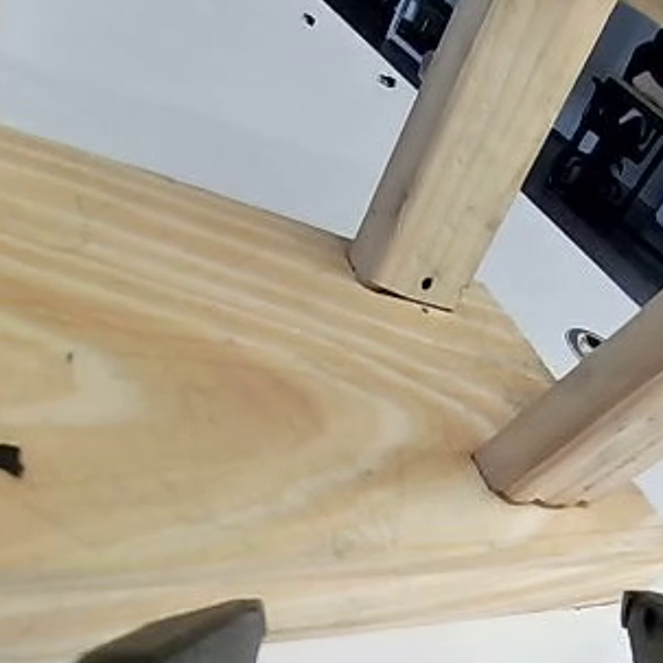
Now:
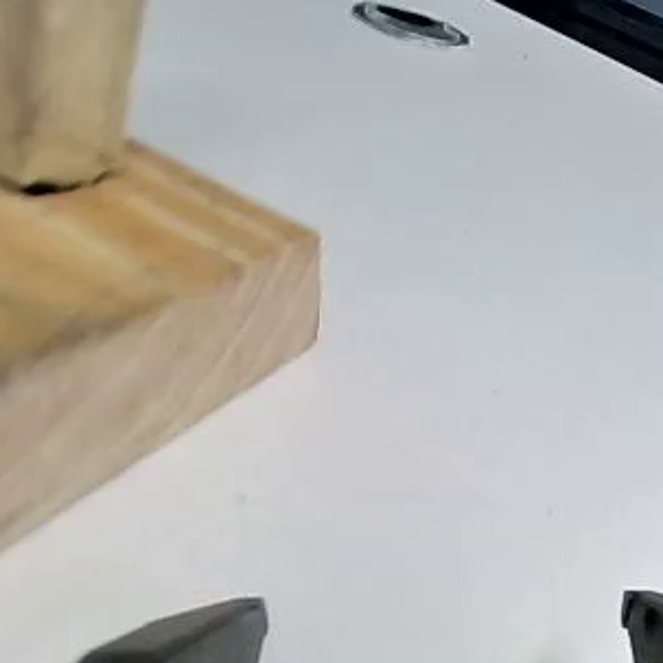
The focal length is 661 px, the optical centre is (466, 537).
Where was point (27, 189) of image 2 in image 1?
moved
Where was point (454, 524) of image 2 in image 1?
out of view
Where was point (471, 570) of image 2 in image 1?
out of view
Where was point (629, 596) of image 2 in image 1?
on the gripper
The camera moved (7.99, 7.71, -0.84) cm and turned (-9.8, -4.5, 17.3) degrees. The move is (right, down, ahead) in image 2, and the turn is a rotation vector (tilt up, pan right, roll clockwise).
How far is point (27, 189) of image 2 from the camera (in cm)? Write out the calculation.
Match in image 1: it moved, so can't triangulate
Depth ≈ 14.3 cm
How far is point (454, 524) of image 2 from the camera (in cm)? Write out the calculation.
Match in image 1: out of view, so can't triangulate
Depth ≈ 14.7 cm
